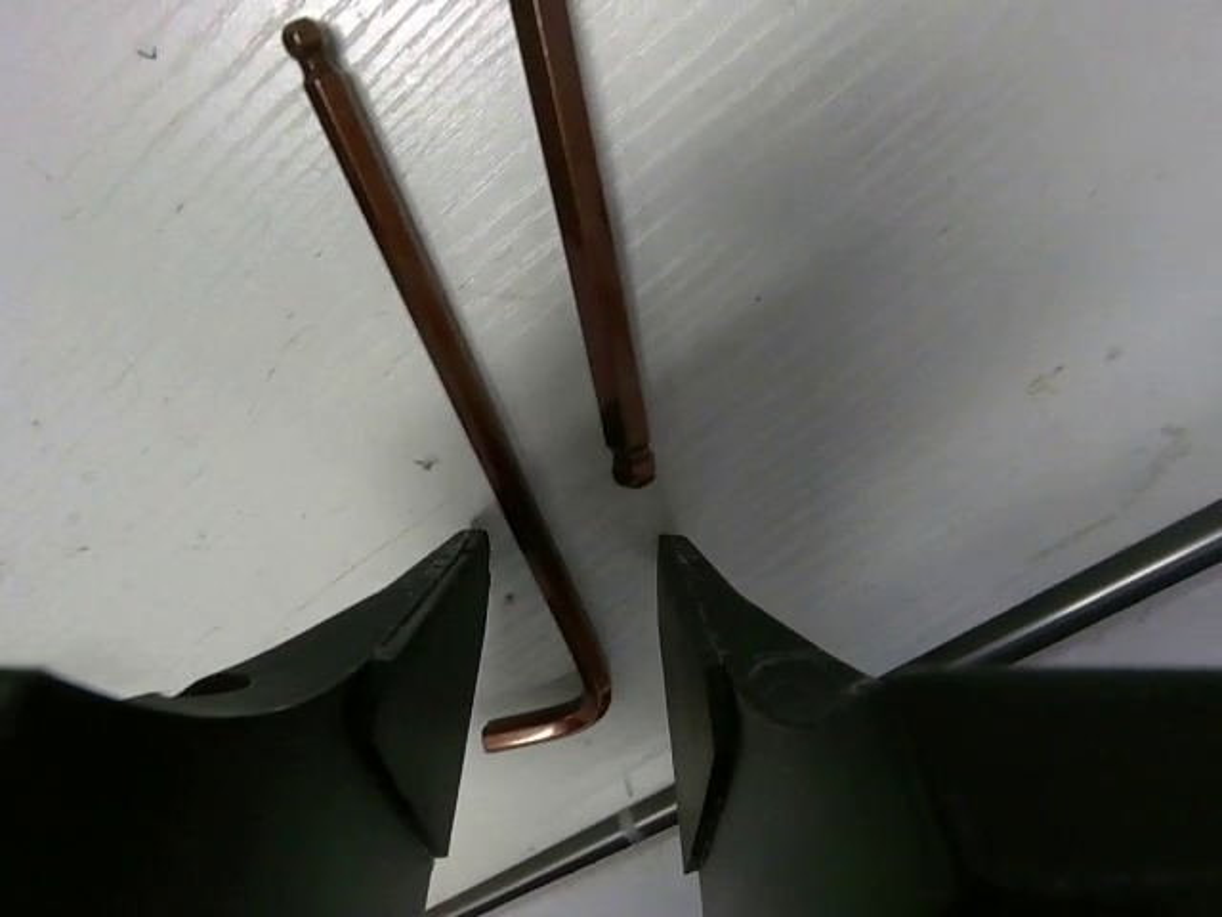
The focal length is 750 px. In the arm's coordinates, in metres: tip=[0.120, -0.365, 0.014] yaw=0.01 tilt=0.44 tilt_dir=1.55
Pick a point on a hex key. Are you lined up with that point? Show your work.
Hex key: pixel (587, 205)
Going straight down, the gripper lands at: (569, 544)
Offset right in the picture ≈ 0.004 m
Offset up in the picture ≈ 0.066 m
Picture right, in the arm's axes = (cos(yaw), sin(yaw)) = (cos(0.01), sin(0.01)) = (1.000, 0.010)
Picture up, in the arm's axes = (-sin(yaw), cos(yaw)) = (-0.010, 1.000)
Move = offset right × picture right + offset up × picture up = 0.004 × (1.000, 0.010) + 0.066 × (-0.010, 1.000) = (0.003, 0.066) m
Target = tip + move = (0.120, -0.365) + (0.003, 0.066) = (0.123, -0.299) m
Length of the move = √(0.003² + 0.066²) = 0.066 m
Lined up (within 0.02 m)? 0.066 ≥ 0.02, so no
